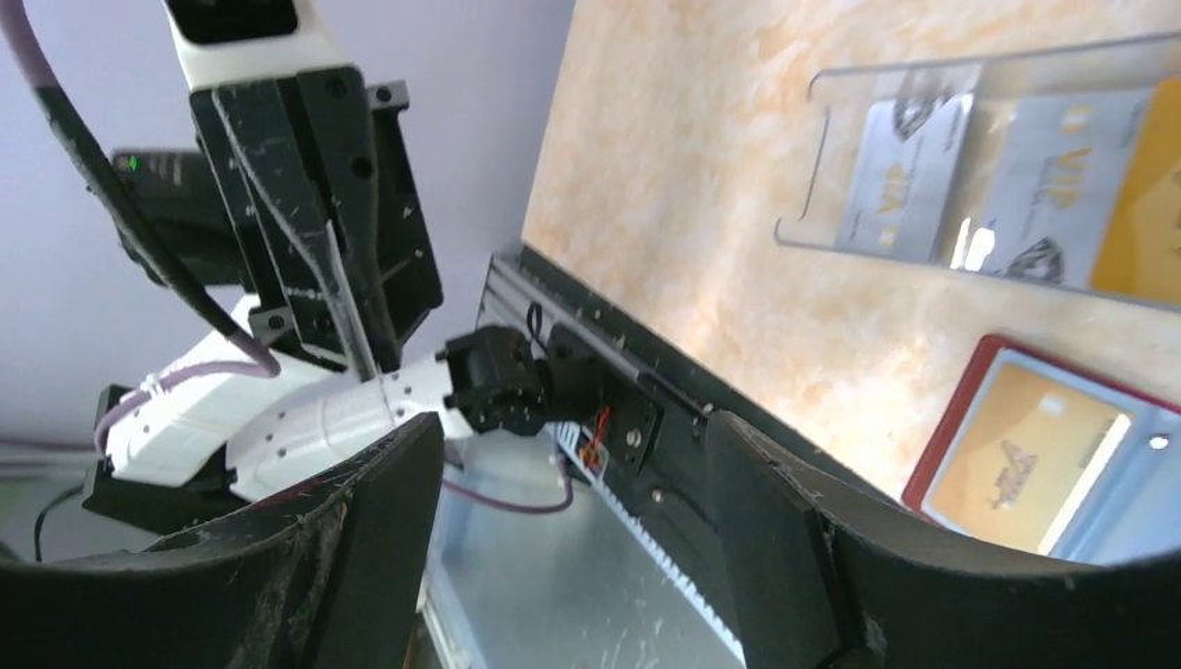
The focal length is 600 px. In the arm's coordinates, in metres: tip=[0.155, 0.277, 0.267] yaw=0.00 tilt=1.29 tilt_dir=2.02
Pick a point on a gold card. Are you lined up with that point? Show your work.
Gold card: pixel (1039, 438)
Spot straight below the gripper: (1016, 433)
Offset right in the picture ≈ 0.009 m
Offset up in the picture ≈ -0.003 m
Picture right, in the arm's axes = (cos(yaw), sin(yaw)) = (cos(0.00), sin(0.00)) = (1.000, 0.000)
Picture up, in the arm's axes = (-sin(yaw), cos(yaw)) = (0.000, 1.000)
Move = offset right × picture right + offset up × picture up = 0.009 × (1.000, 0.000) + (-0.003) × (0.000, 1.000) = (0.009, -0.003) m
Goal = tip + move = (0.155, 0.277) + (0.009, -0.003) = (0.164, 0.274) m
Length of the move = √(0.009² + (-0.003)²) = 0.009 m
Lined up (within 0.02 m)? 0.009 < 0.02, so yes
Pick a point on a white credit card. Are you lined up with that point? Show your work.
White credit card: pixel (917, 126)
Spot straight below the gripper: (1016, 433)
Offset right in the picture ≈ -0.025 m
Offset up in the picture ≈ 0.165 m
Picture right, in the arm's axes = (cos(yaw), sin(yaw)) = (cos(0.00), sin(0.00)) = (1.000, 0.000)
Picture up, in the arm's axes = (-sin(yaw), cos(yaw)) = (0.000, 1.000)
Move = offset right × picture right + offset up × picture up = -0.025 × (1.000, 0.000) + 0.165 × (0.000, 1.000) = (-0.025, 0.165) m
Goal = tip + move = (0.155, 0.277) + (-0.025, 0.165) = (0.130, 0.442) m
Length of the move = √((-0.025)² + 0.165²) = 0.167 m
Lined up (within 0.02 m)? 0.167 ≥ 0.02, so no
